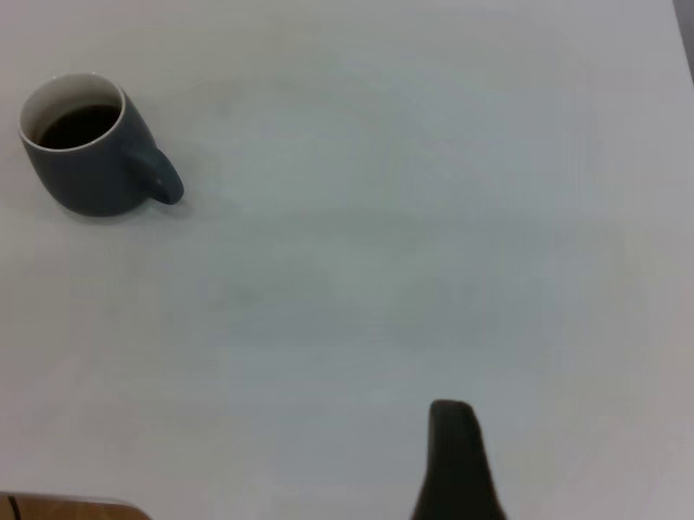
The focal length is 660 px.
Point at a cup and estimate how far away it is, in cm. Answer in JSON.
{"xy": [92, 172], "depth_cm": 51.4}
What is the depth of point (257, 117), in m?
0.622
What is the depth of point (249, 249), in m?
0.550
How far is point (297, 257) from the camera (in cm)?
54.6
